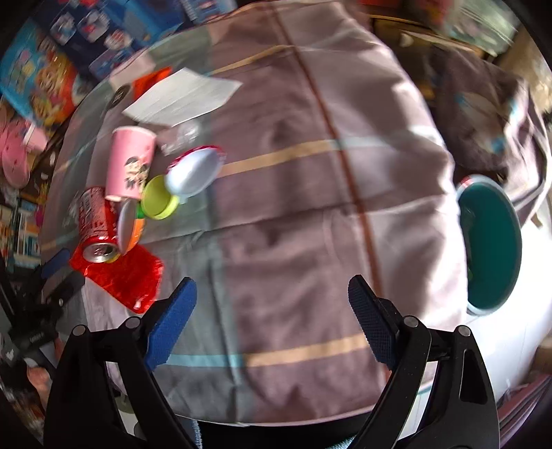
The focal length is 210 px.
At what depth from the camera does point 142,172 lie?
225 mm

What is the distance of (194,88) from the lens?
0.269m

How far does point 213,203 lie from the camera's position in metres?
0.227

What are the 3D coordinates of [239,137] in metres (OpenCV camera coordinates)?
(-0.041, -0.104, 0.240)

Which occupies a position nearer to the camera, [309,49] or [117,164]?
[117,164]

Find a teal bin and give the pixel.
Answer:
(493, 245)

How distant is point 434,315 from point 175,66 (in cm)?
56.7

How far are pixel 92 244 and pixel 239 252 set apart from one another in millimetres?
189

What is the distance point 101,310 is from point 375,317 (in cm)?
35.3

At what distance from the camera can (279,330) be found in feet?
0.612

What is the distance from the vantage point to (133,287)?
7.93 inches

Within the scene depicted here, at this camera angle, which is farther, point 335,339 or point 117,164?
point 117,164

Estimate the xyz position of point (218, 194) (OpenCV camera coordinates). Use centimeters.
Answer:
(-6.0, -3.3, 22.9)

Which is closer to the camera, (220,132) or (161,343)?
(161,343)

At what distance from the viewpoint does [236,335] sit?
192mm

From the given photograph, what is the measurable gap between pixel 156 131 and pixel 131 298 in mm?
210

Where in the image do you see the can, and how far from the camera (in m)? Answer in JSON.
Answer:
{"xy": [97, 228], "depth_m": 0.196}

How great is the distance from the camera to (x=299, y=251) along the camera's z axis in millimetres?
198

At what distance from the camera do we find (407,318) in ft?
0.200
